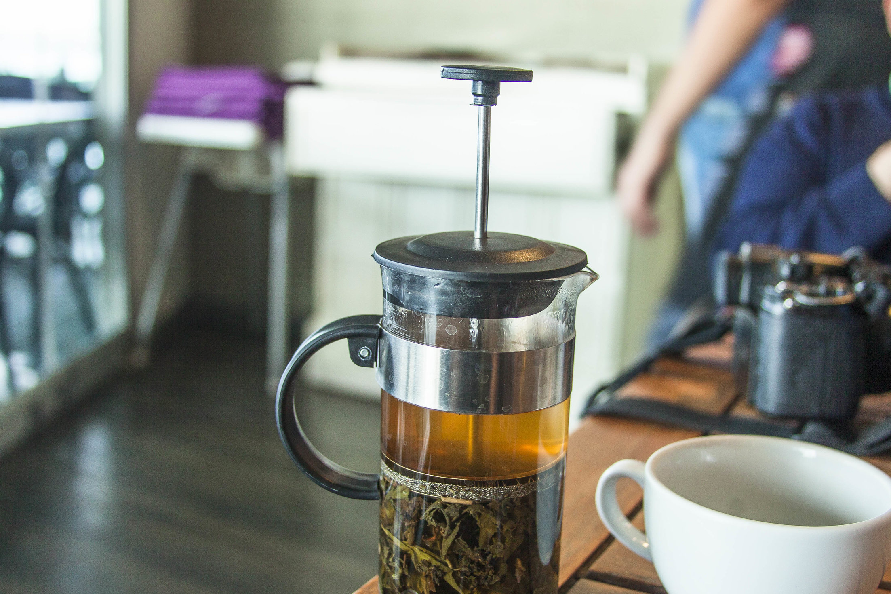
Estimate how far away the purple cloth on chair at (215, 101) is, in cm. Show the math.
Opposite edges: (155, 81), (282, 106)
Physical size ≈ 31.8 cm
Size in pixels = √((282 - 155)² + (106 - 81)²) = 129 px
Focal length ≈ 900 px
Distance from the camera = focal length · physical size / size in pixels = 900 · 31.8 / 129 = 221.9 cm
